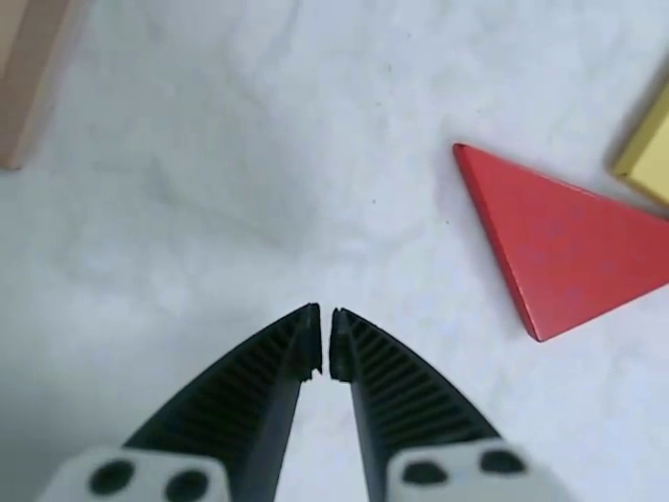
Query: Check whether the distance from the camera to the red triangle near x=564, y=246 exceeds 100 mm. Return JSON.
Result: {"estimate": true}
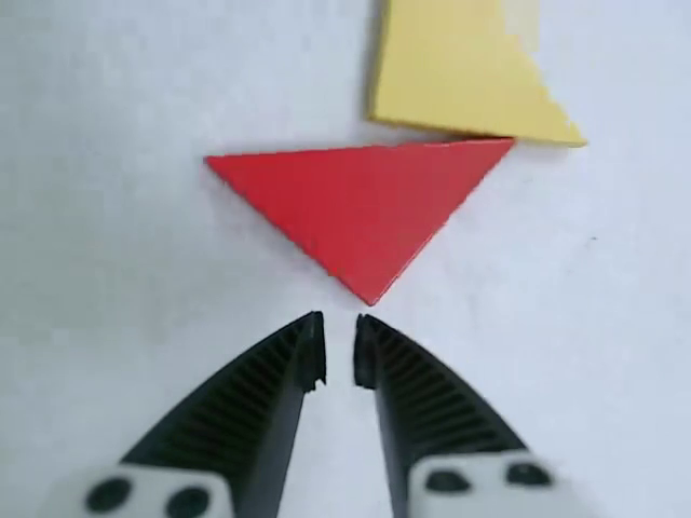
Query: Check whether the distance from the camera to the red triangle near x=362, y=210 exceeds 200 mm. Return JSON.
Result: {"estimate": false}
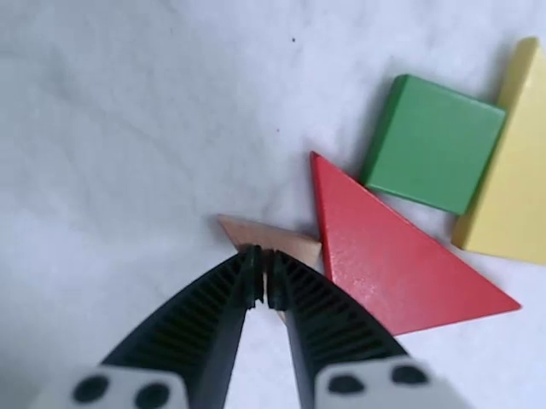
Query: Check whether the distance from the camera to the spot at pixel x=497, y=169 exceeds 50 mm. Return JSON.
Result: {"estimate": true}
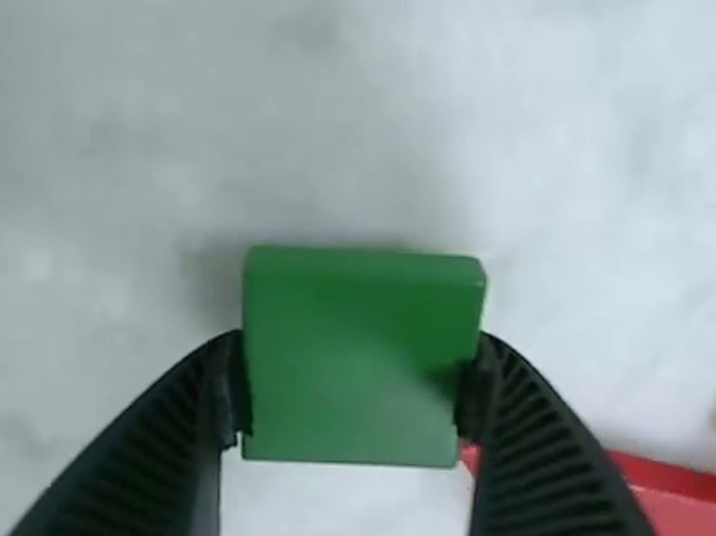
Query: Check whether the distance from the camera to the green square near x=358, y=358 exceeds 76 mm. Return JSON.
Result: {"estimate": true}
